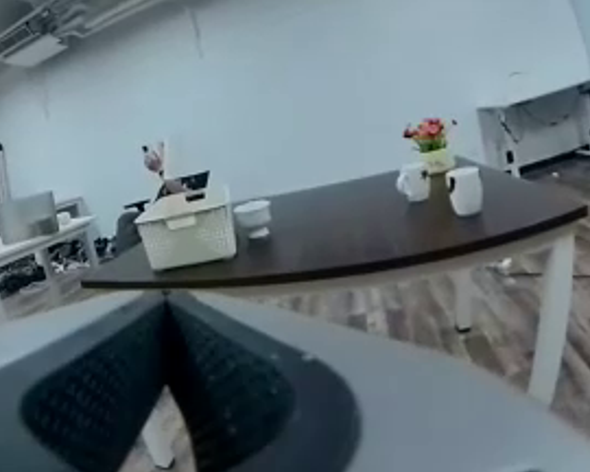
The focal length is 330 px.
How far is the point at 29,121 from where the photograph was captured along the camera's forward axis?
3603mm

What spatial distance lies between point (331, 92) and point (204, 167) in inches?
61.81

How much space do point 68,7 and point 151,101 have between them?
157.2cm

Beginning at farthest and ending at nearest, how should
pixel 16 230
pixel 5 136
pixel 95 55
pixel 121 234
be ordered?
pixel 5 136
pixel 95 55
pixel 121 234
pixel 16 230

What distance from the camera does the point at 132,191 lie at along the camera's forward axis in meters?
3.720

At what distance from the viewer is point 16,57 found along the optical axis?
2.679 m

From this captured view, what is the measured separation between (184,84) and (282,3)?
1.407 metres

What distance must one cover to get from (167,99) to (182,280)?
324.9cm

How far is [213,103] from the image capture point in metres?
3.287

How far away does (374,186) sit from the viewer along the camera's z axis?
121.7 cm

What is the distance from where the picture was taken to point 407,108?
3.142 m

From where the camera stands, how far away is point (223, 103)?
327.8 cm

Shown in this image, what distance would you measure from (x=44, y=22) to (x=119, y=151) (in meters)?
1.940

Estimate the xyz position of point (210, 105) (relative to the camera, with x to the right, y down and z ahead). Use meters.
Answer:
(-0.857, -1.386, 3.300)

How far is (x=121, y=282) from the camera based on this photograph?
2.563 ft

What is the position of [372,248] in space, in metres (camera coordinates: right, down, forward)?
(0.163, 0.027, 0.750)

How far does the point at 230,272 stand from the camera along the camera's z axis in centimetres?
76.2

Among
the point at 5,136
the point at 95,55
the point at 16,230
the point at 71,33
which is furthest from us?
the point at 5,136

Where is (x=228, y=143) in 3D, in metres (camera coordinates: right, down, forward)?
(-0.681, -0.977, 3.412)

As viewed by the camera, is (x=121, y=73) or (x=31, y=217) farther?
(x=121, y=73)

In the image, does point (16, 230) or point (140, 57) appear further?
point (140, 57)

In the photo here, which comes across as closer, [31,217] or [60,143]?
[31,217]

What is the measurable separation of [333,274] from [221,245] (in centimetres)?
27.9
